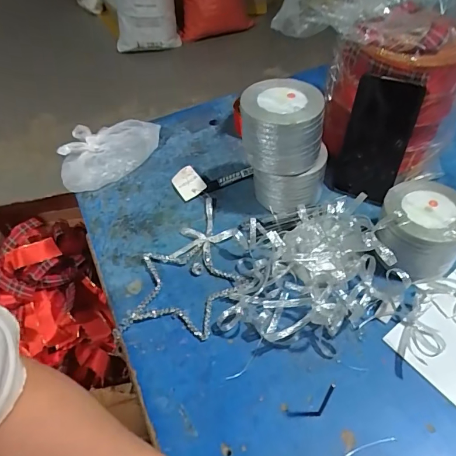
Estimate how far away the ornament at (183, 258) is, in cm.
49.0
